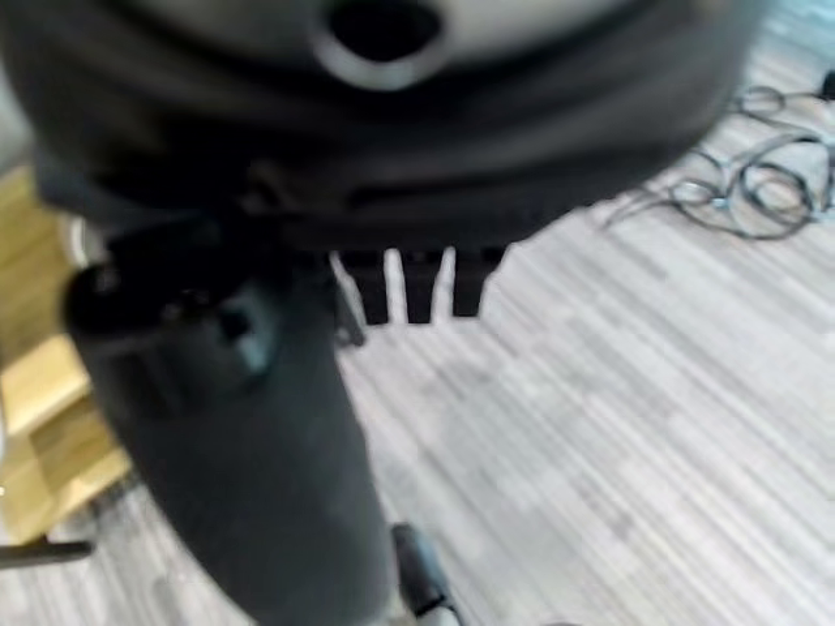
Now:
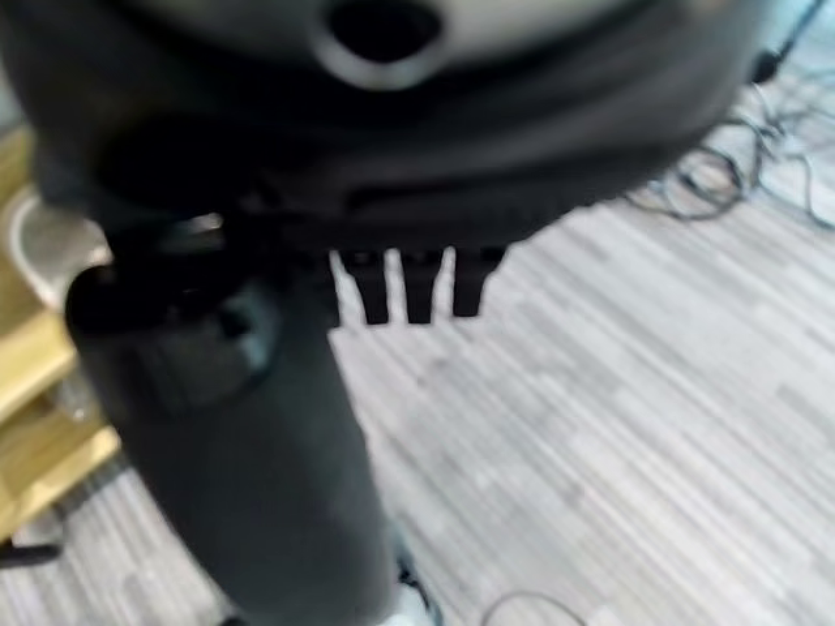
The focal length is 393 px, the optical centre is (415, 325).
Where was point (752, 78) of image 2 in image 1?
[822, 93]
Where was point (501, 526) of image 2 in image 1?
[544, 554]
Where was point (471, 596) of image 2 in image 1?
[508, 624]
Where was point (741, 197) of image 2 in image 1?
[811, 218]
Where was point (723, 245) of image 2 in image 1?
[789, 266]
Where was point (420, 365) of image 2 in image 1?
[461, 379]
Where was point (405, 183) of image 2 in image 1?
on the gripper
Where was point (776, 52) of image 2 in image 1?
out of view
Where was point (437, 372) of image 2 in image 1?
[479, 387]
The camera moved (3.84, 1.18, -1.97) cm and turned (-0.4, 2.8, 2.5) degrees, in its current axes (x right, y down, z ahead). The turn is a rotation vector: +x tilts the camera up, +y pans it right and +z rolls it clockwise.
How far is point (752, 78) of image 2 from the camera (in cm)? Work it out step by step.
Match in image 1: (822, 93)
Lens distortion: too large to triangulate
Depth ≈ 83.4 cm
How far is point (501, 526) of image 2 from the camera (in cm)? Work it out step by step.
Match in image 1: (544, 554)
Lens distortion: small
Corrected for the turn = (544, 554) rotated by (0.4, -2.8, -2.5) degrees = (532, 542)
Shift in x = 532 − 501 = 31 px
Pixels from centre = 532 − 415 = 117 px
Depth = (focal length × move right − pixels from centre × move ahead) ÷ shift = (393 × 3.84 − 117 × (-1.97)) ÷ 31 = (1509.12 − (-230.49)) ÷ 31 = 1739.61 ÷ 31 = 56.1 cm
